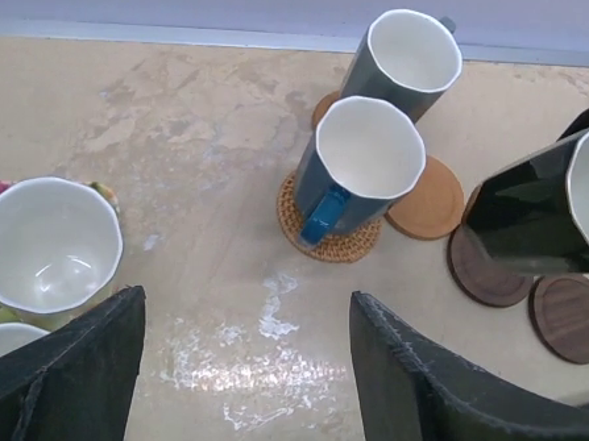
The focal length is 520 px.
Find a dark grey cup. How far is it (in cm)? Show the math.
Pixel: (407, 58)
Endpoints: (358, 47), (456, 78)
Span in pixels = √((456 − 358)² + (78 − 47)²) = 103 px
Real span ≈ 8.3 cm
Distance = focal length × real span ÷ span in pixels = 520 × 8.3 ÷ 103 = 41.9 cm
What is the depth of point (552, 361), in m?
0.468
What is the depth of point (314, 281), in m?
0.448
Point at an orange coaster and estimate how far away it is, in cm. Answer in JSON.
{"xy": [428, 212], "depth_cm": 49.2}
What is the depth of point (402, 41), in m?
0.436
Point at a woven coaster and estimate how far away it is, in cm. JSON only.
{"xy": [337, 249], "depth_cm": 45.7}
